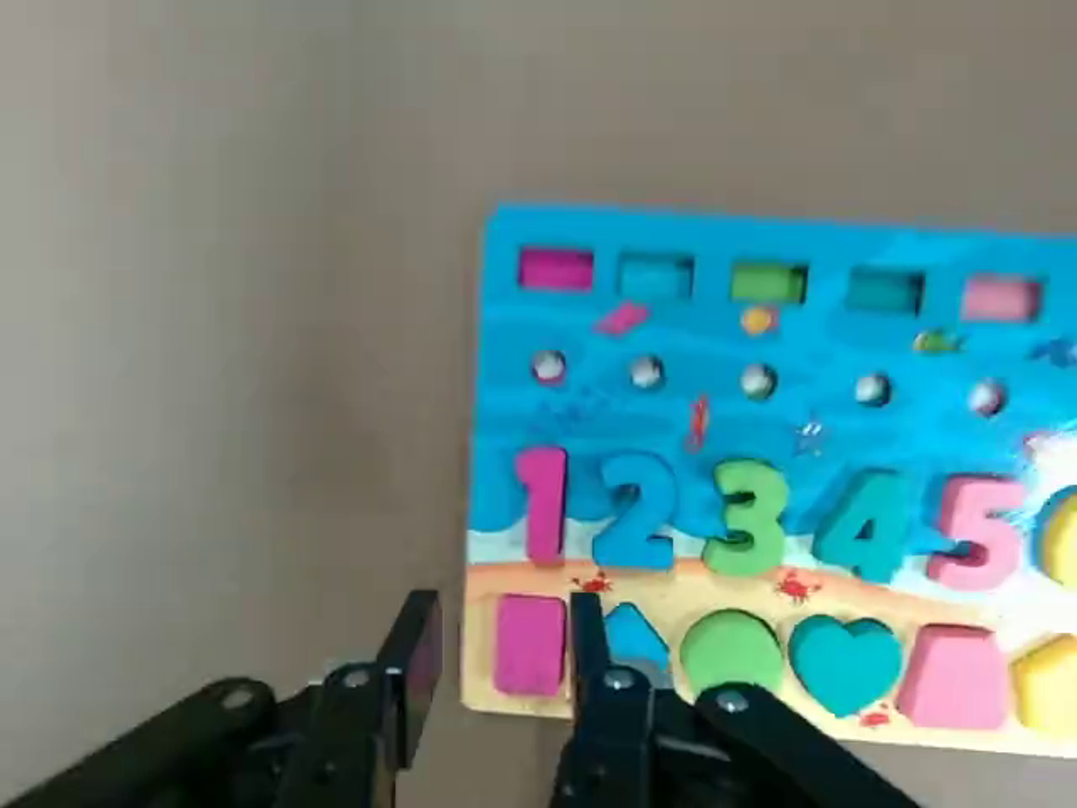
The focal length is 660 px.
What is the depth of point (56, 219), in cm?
22.3
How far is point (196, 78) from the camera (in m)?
0.217
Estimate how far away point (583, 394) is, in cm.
21.5
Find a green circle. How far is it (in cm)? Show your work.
Location: (731, 647)
Opposite edges: (680, 654), (779, 647)
Size in the image = √((779 - 680)² + (654 - 647)²) = 99 px
True size ≈ 3.3 cm
Depth = focal length · true size / size in the image = 660 · 3.3 / 99 = 22.0 cm
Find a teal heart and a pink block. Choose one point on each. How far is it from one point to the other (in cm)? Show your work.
Teal heart: pixel (847, 664), depth ≈ 21.6 cm
Pink block: pixel (529, 665), depth ≈ 22.1 cm
Gap across the image ≈ 10.6 cm
Depth gap = 22.1 - 21.6 = 0.5 cm
Distance = √(gap across the image² + depth gap²) = √(10.6² + 0.5²) = 10.6 cm
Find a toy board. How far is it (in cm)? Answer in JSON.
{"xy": [786, 438], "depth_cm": 21.5}
